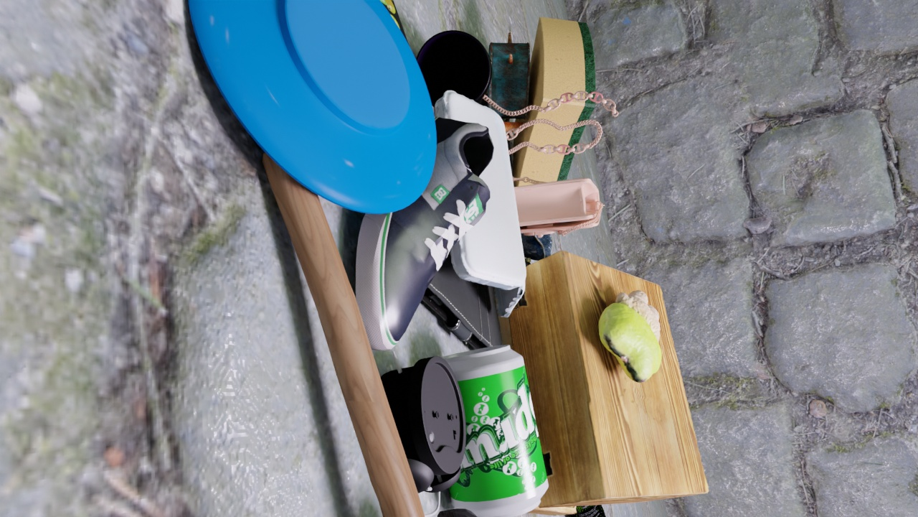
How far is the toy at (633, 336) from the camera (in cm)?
74.9
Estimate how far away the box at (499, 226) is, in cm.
70.0
